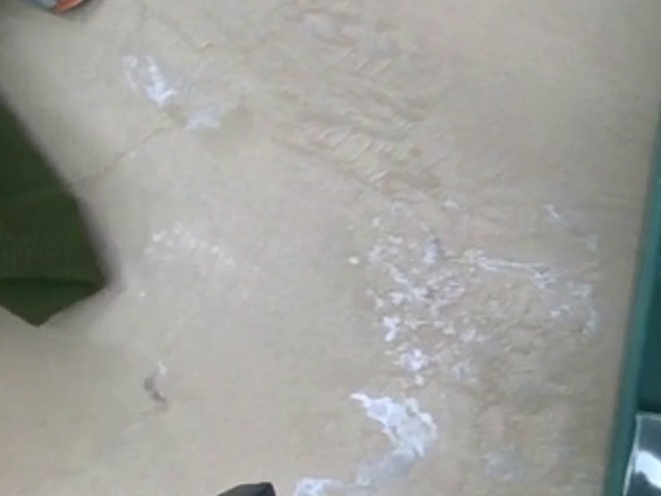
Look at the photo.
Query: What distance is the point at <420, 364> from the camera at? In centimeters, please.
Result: 31.7 centimeters
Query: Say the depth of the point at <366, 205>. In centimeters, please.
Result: 33.1 centimeters
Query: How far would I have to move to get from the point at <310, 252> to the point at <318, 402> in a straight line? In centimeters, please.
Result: 5.5 centimeters
